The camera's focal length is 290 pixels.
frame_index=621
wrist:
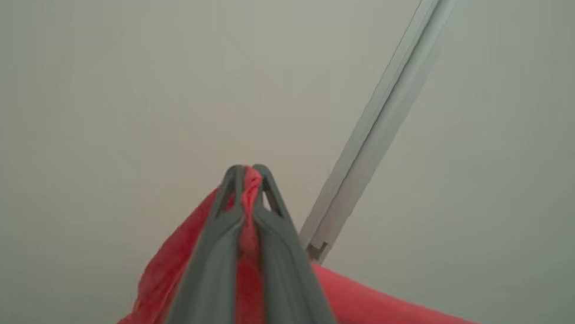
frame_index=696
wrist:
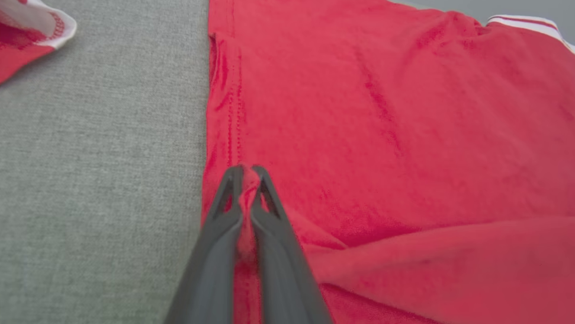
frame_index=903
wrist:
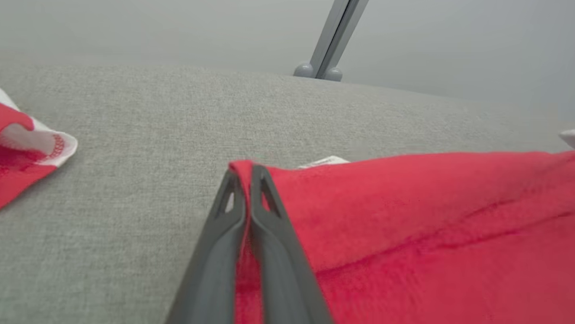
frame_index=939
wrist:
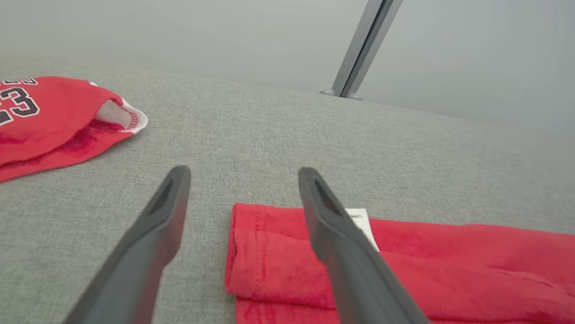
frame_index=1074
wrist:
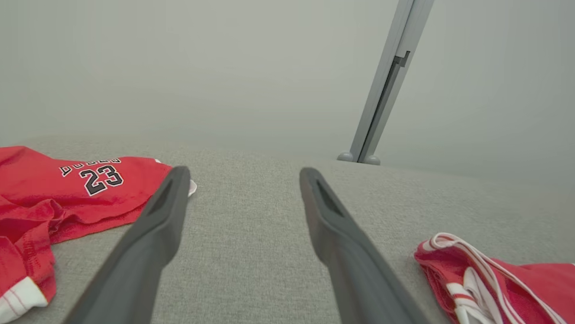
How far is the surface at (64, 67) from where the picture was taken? It's about 24.3 inches away.
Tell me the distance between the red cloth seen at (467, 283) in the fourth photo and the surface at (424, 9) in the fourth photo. Close to 23.2 inches.
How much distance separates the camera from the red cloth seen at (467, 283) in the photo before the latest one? The camera is 6.7 inches from the red cloth seen at (467, 283) in the photo before the latest one.
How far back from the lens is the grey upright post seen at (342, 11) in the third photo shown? Somewhere near 21.8 inches.
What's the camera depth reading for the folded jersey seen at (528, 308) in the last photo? That's 8.6 inches.
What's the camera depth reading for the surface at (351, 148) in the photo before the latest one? The camera is 11.0 inches from the surface at (351, 148) in the photo before the latest one.
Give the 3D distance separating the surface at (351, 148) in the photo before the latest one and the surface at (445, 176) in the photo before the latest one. Somewhere around 3.5 inches.
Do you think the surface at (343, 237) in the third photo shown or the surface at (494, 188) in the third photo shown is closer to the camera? It looks like the surface at (343, 237) in the third photo shown is nearer.
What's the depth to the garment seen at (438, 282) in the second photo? Its depth is about 5.4 inches.
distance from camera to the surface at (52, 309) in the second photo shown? I'd say 3.6 inches.
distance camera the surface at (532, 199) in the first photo It's 24.4 inches away.
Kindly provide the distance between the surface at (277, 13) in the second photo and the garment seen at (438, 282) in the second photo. Straight line: 7.5 inches.
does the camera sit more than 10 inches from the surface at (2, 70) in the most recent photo Yes.
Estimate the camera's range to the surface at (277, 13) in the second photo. Depth: 8.1 inches.
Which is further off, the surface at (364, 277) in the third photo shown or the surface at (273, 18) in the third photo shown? The surface at (273, 18) in the third photo shown lies farther out.
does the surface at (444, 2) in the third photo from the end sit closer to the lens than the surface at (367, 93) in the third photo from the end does No.
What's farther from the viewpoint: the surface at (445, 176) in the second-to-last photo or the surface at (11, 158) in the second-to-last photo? The surface at (445, 176) in the second-to-last photo is the farther one.
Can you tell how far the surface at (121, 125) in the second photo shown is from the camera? Its depth is about 5.0 inches.
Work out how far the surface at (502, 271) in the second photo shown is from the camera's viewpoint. Roughly 5.9 inches.
